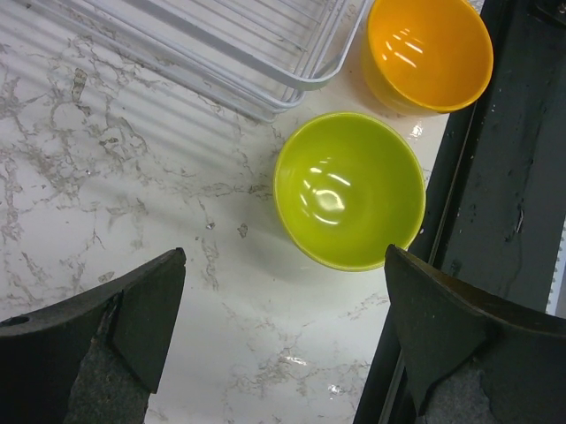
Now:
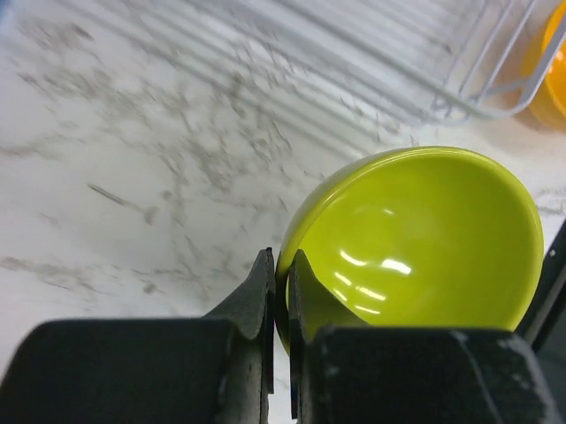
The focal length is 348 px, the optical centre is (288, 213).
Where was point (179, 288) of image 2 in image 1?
hidden
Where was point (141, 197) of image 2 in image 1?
out of view
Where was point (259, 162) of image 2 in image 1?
[111, 162]
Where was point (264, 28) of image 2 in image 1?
[108, 27]
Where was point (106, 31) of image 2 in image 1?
out of view
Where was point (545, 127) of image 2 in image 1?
[391, 112]
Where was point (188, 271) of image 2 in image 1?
[29, 294]
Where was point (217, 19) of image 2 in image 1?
[52, 17]
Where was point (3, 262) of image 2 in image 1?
out of view
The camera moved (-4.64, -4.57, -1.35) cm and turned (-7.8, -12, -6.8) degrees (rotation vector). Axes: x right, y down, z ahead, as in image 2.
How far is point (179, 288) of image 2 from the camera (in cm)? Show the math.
Match in image 1: hidden, so can't triangulate
Depth ≈ 28.8 cm
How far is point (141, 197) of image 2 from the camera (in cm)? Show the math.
Match in image 1: out of view, so can't triangulate
Depth ≈ 28.7 cm
